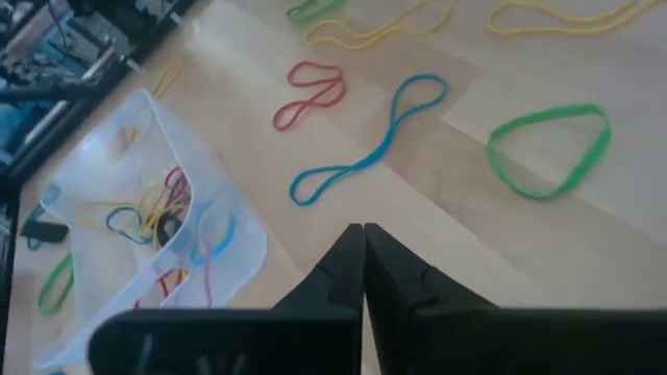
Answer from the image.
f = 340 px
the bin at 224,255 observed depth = 27 centimeters.
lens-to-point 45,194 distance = 52 centimeters.
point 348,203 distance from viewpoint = 24 centimeters.
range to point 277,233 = 26 centimeters.
